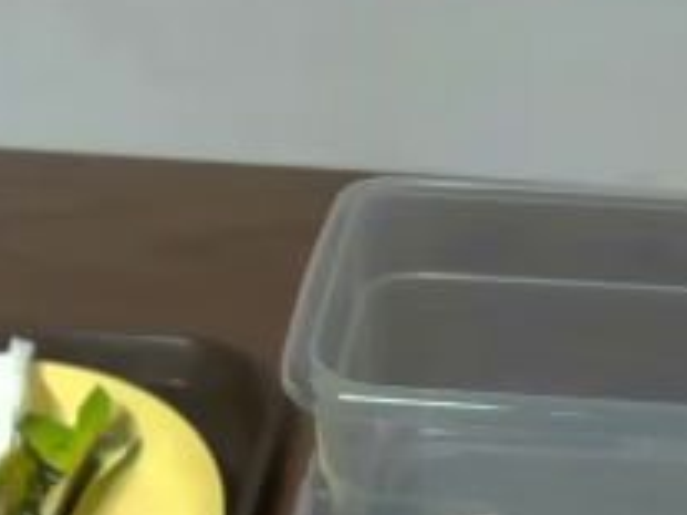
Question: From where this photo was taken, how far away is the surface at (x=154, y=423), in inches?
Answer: 14.6 in

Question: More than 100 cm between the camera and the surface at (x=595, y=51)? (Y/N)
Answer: N

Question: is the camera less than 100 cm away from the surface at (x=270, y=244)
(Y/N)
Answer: Y

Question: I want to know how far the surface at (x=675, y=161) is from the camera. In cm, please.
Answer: 59.5 cm

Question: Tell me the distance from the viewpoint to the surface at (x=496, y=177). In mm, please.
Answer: 614 mm

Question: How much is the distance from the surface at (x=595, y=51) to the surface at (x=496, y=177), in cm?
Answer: 9.0 cm

